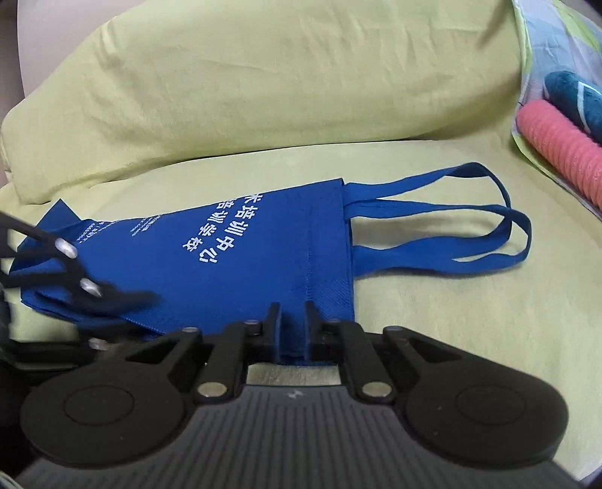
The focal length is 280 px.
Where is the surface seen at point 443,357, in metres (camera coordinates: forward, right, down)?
(0.066, 0.042, 0.033)

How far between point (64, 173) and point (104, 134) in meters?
0.240

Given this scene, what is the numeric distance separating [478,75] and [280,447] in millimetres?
642

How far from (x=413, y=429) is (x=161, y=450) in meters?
0.046

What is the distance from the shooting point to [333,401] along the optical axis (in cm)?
5.2

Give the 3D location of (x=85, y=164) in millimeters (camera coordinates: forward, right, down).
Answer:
(599, -586, -215)

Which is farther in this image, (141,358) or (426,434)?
(141,358)

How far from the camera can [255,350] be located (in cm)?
8.6

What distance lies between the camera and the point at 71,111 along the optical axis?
525 mm

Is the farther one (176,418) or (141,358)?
(141,358)

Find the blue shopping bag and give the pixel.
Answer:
[241,256]

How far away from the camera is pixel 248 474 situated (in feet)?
0.111

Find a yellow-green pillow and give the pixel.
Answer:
(263,87)

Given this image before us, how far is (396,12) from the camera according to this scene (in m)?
0.374

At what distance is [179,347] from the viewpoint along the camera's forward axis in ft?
0.232

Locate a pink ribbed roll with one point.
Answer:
[557, 154]

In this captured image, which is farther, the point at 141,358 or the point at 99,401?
the point at 141,358

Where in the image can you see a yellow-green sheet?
(433, 331)

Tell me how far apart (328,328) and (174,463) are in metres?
0.072

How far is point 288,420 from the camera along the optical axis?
0.153 feet

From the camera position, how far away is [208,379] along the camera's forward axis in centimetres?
5.7
